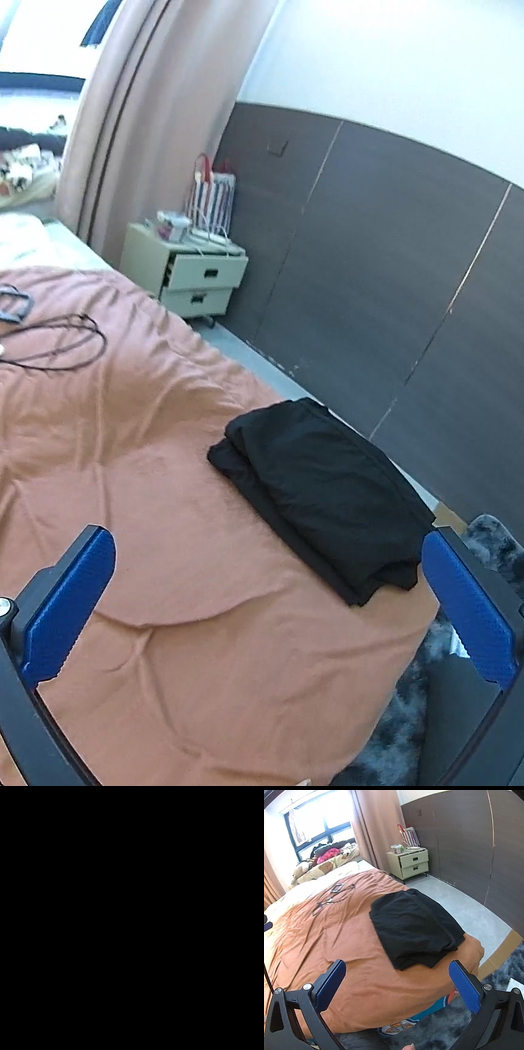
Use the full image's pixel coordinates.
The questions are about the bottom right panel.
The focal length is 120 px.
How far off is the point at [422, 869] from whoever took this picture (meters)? Approximately 1.717m.
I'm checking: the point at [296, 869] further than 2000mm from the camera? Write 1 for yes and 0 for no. 0
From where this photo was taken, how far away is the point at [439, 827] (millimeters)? Approximately 1142mm.
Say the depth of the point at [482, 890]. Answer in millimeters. Approximately 1112mm.
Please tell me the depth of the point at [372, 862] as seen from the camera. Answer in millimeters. Approximately 1696mm.
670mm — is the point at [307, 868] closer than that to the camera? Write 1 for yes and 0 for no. 0
